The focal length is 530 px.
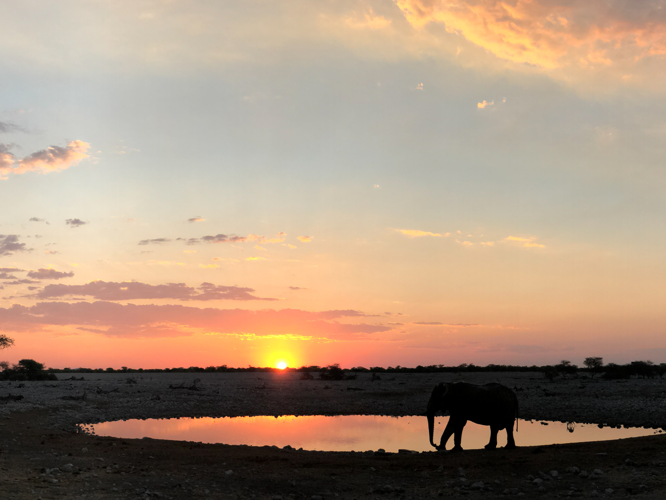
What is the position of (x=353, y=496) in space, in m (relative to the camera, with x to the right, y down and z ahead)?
(0.51, 6.05, 12.99)

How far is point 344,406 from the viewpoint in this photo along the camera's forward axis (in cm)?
3895

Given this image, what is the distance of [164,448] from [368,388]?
37.6 m

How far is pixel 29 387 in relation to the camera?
48.6 m

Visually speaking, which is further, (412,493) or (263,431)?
(263,431)

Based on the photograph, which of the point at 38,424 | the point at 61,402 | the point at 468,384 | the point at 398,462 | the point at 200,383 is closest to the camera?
the point at 398,462

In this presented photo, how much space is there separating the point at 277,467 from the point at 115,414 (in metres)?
20.7

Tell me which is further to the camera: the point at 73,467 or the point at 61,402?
the point at 61,402

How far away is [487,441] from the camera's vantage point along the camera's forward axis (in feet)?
81.7

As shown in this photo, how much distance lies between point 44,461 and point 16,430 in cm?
829

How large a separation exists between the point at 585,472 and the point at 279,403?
28988 mm

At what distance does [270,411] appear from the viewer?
36.3 meters

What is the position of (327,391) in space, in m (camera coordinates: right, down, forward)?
(-0.57, 13.63, 50.96)

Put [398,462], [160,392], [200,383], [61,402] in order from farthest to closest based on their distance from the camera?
[200,383] > [160,392] > [61,402] > [398,462]

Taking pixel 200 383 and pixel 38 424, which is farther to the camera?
pixel 200 383

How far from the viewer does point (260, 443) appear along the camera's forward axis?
2375 cm

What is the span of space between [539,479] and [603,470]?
2.11 m

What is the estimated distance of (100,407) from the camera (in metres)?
35.0

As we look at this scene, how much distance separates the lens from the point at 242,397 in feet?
142

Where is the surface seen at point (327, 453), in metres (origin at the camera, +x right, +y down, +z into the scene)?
(-0.20, 7.22, 18.79)

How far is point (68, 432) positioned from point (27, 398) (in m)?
15.4

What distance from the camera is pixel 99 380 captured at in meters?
73.5

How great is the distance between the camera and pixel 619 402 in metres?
35.0
